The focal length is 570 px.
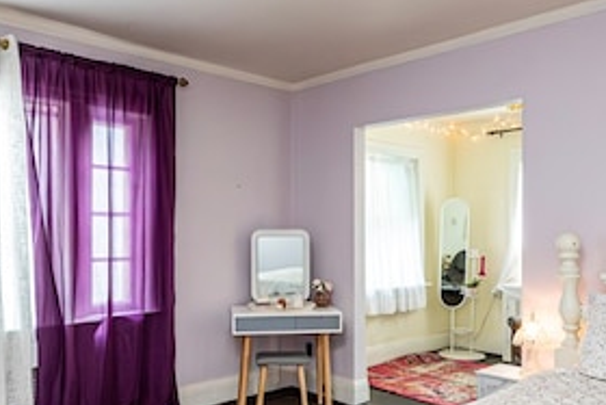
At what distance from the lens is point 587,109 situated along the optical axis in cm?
323

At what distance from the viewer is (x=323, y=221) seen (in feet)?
15.1

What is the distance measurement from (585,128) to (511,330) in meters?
2.56

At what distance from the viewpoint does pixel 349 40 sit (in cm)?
377

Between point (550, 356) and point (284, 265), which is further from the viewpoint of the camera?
point (284, 265)

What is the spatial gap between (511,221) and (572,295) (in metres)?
2.88

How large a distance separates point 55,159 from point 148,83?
0.83 metres

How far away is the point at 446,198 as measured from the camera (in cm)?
642

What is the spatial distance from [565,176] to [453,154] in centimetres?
324

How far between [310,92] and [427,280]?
2.67 meters

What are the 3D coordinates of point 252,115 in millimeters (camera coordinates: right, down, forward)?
(-424, -681, 4556)

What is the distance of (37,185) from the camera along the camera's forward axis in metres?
3.15

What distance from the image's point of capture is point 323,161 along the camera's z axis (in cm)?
461

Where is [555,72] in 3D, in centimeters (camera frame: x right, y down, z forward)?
(141, -72, 336)

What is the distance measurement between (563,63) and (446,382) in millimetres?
2845

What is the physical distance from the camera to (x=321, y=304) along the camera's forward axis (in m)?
4.35

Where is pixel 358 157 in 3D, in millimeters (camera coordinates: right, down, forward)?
(408, -338, 4420)

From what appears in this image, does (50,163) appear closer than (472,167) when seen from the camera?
Yes

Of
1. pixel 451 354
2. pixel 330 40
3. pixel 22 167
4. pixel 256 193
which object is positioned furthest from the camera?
pixel 451 354

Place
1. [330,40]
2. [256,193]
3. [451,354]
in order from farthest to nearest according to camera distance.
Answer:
[451,354] > [256,193] > [330,40]

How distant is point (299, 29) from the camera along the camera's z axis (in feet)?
11.6

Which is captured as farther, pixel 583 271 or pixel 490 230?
pixel 490 230

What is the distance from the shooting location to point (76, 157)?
11.0 ft
